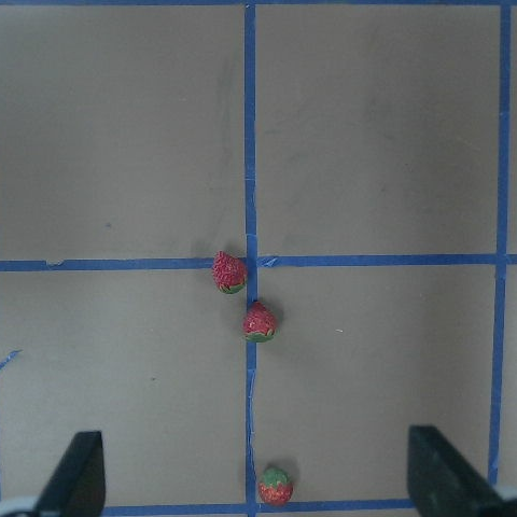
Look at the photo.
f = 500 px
Distance, please: fingertips to the strawberry located at column 228, row 271. Report lengths in inches. Leave out the unit.
11
